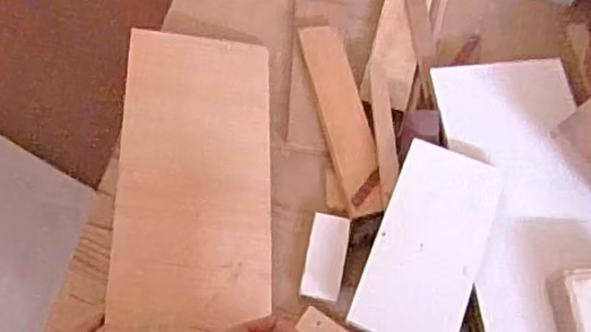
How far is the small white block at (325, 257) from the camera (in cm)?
71.8
